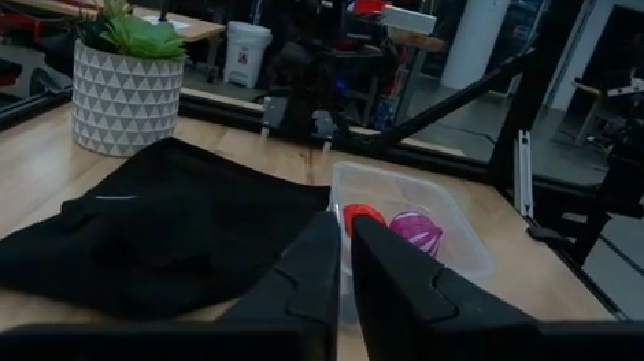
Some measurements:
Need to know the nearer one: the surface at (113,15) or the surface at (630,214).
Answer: The surface at (113,15) sits closer.
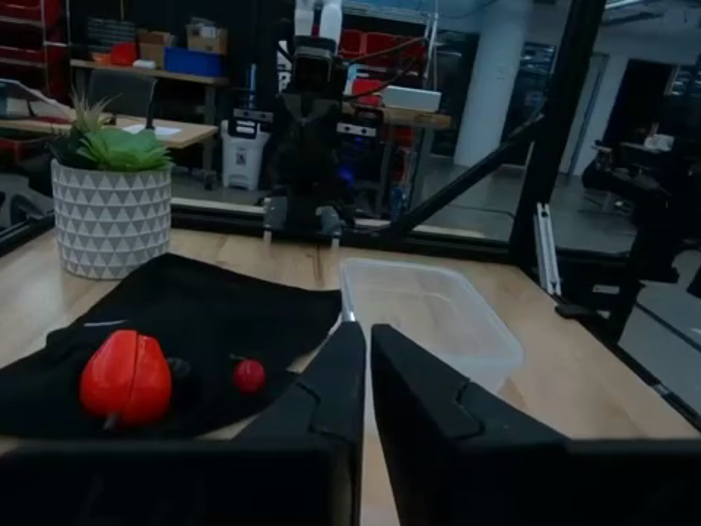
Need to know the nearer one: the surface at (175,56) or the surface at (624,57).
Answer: The surface at (175,56) sits closer.
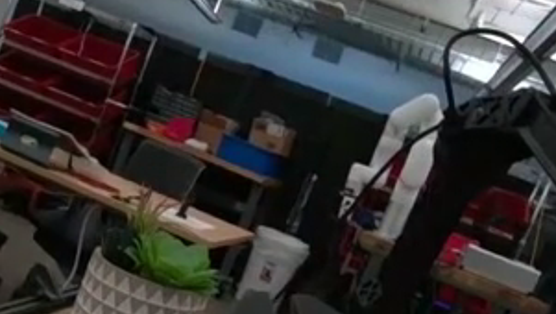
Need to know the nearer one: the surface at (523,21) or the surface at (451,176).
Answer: The surface at (451,176) sits closer.
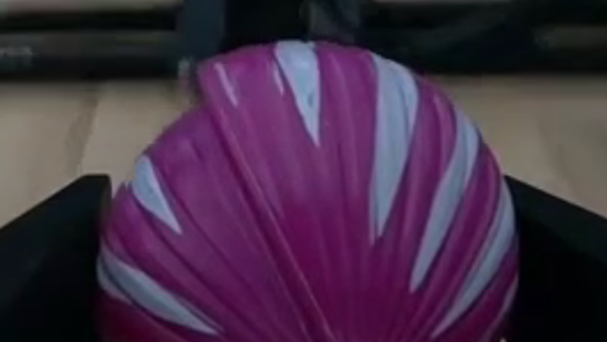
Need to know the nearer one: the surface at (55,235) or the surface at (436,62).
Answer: The surface at (55,235) sits closer.
